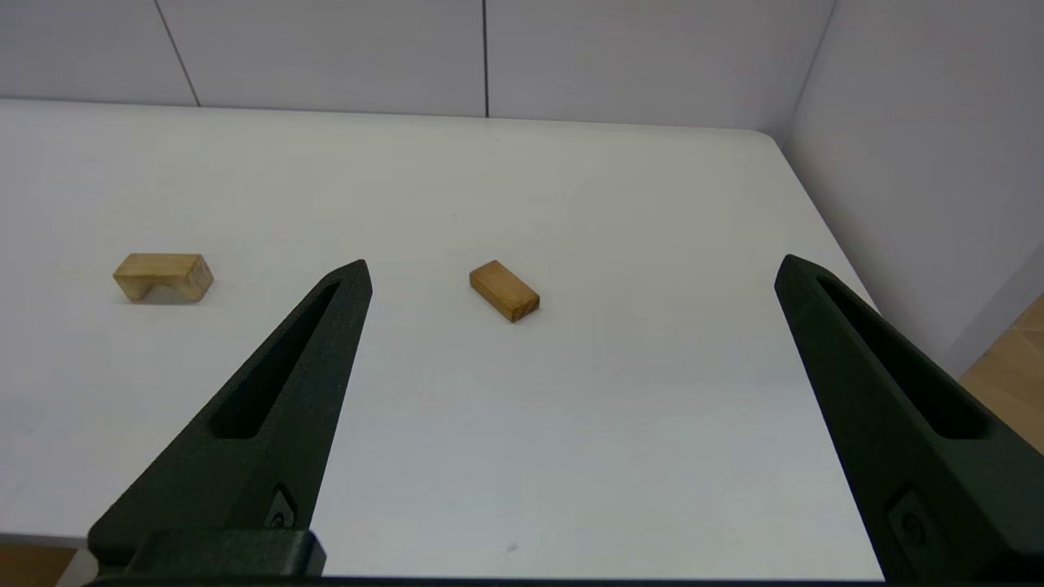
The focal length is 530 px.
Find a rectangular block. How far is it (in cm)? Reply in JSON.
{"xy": [504, 290], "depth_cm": 42.5}
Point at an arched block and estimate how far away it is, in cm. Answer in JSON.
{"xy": [162, 277], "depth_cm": 41.3}
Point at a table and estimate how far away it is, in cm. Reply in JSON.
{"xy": [652, 204], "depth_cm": 56.6}
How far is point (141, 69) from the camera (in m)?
0.701
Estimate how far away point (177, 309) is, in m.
0.431
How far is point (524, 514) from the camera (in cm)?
30.5
